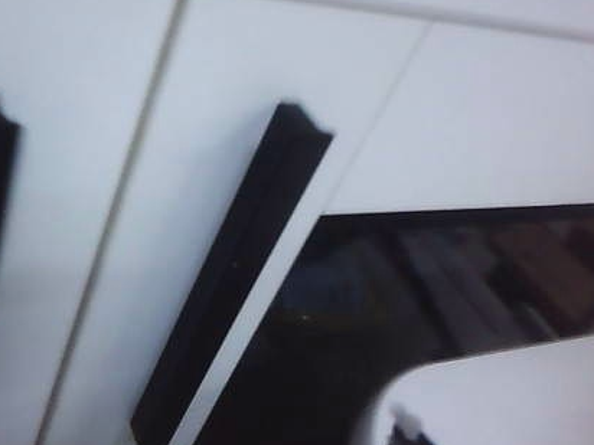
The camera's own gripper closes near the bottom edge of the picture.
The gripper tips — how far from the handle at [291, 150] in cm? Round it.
Roughly 8 cm.
